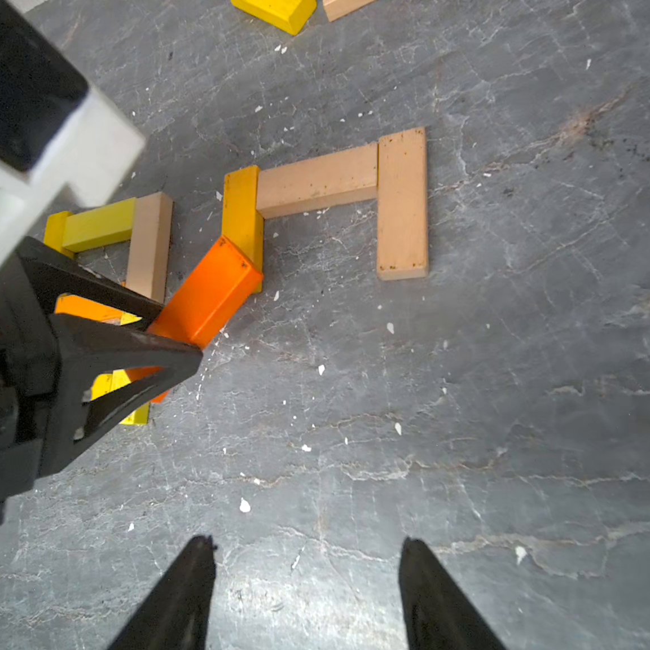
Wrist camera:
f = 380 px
[request] up/down in my cam frame to face the orange block located at (223, 280)
[reply] up
[request] up/down in my cam frame to face the yellow block located at (242, 222)
[reply] up
[request] Would a 9.3cm advance of the TCP along its approach vector fall short of the yellow block located at (242, 222)?
[reply] yes
[request] remaining TCP advance to the orange block located at (223, 280), in cm?
[reply] 12.5
[request] quick check: the orange block located at (223, 280) left or right of the tool tip
[reply] left
[request] If the gripper were to line up with the yellow block located at (242, 222), would it shift left or right?
[reply] left
